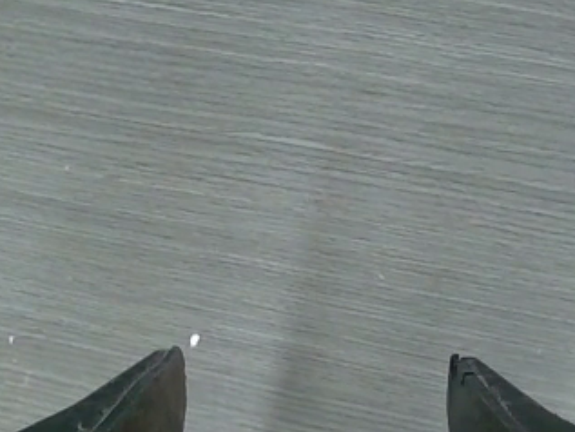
how far away is pixel (550, 91) from the camera in this shot
(in centimeters)
29.8

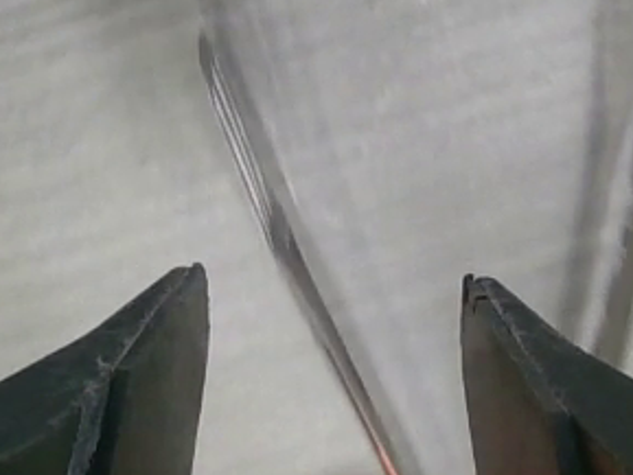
how far away is pixel (340, 149) from the camera in this shot
(in centimeters)
24.0

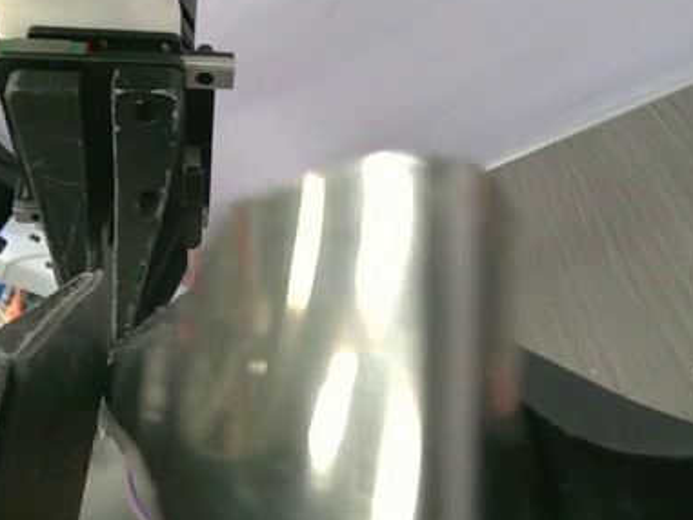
how far away is pixel (672, 224) from the camera in this shot
(in centimeters)
63.6

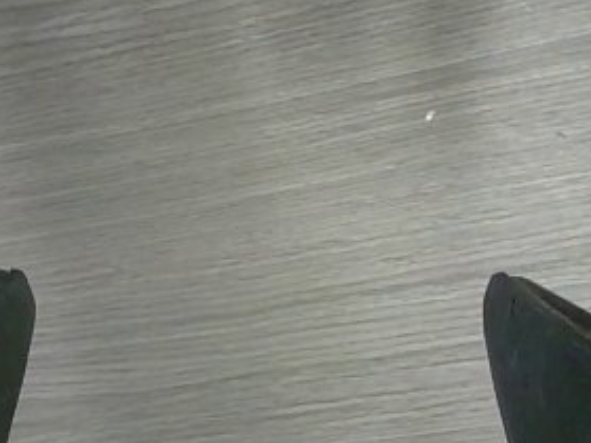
how far away is pixel (342, 55) from the camera in this shot
(in centimeters)
25.3

